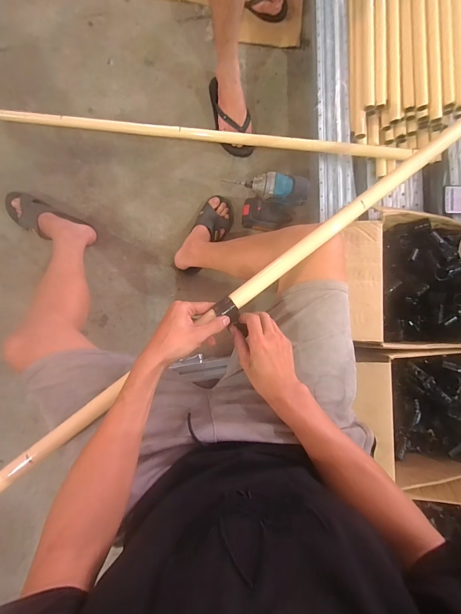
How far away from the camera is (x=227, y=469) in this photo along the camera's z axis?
1.262 ft

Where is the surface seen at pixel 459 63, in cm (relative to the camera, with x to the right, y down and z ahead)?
(57.8, -61.7, 78.8)

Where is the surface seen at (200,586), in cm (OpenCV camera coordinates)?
(-2.4, 22.4, 25.0)

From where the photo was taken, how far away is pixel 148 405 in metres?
0.412

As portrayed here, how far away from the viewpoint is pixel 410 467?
75.6 cm

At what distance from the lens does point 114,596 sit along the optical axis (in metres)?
0.257

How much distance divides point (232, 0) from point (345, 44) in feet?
1.058

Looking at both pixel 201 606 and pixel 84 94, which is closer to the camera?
pixel 201 606

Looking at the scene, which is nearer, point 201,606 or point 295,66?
point 201,606

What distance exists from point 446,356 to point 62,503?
82.6 centimetres

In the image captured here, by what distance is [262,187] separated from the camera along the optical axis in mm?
711

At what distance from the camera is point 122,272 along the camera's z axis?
924 millimetres

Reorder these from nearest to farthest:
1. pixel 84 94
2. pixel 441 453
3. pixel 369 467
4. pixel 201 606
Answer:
pixel 201 606, pixel 369 467, pixel 441 453, pixel 84 94

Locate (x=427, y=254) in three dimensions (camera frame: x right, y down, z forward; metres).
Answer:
(0.466, -0.126, 0.738)

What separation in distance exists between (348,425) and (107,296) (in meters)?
0.731

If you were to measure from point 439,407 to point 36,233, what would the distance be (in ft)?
3.832

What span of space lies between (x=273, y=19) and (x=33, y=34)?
725 millimetres

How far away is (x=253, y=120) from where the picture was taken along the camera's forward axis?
0.959m

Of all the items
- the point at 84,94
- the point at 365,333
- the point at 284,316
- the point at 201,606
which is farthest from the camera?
the point at 84,94

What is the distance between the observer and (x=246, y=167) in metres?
0.972

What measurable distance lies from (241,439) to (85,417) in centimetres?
23.9

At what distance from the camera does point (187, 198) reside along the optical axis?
0.940m

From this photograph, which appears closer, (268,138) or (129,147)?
(268,138)
